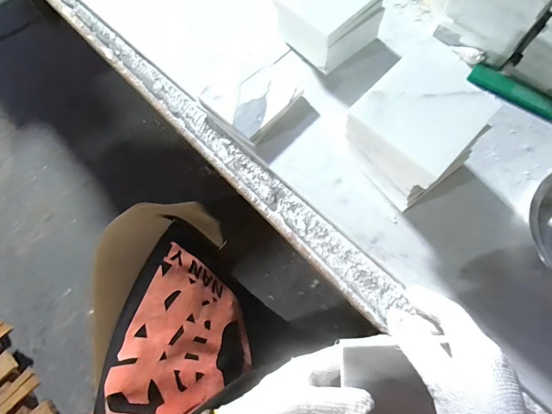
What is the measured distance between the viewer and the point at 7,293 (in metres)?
1.183

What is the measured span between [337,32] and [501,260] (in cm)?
32.1

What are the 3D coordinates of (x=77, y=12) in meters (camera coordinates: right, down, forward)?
(-0.314, -0.307, 0.544)

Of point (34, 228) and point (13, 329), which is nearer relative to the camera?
point (13, 329)

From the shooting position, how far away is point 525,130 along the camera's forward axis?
0.424 metres

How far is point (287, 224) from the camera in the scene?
41.6 centimetres

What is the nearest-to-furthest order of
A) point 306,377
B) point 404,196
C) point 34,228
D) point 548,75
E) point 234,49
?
point 306,377, point 404,196, point 548,75, point 234,49, point 34,228

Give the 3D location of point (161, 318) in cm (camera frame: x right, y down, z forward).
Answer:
(-13.7, 13.3, 41.1)

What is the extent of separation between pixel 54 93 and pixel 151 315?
4.450 feet

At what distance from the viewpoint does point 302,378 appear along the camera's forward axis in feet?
1.026

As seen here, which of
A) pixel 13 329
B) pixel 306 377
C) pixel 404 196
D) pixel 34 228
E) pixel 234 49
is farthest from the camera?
pixel 34 228

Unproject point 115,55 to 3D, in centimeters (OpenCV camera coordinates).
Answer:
(-24.2, -22.8, 51.7)

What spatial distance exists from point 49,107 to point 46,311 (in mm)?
791

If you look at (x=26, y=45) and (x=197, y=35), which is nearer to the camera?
(x=197, y=35)

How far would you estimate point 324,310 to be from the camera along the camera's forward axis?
3.782 ft

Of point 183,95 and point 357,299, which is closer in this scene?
point 357,299

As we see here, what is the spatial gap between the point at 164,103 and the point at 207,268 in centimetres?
24.2

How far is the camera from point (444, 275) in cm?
37.2

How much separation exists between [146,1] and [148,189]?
2.520 feet

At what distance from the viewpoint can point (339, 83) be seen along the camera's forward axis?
459 mm

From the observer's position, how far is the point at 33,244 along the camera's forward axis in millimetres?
1266

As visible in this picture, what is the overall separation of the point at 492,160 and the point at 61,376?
53.48 inches

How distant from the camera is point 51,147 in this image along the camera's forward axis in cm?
135.6
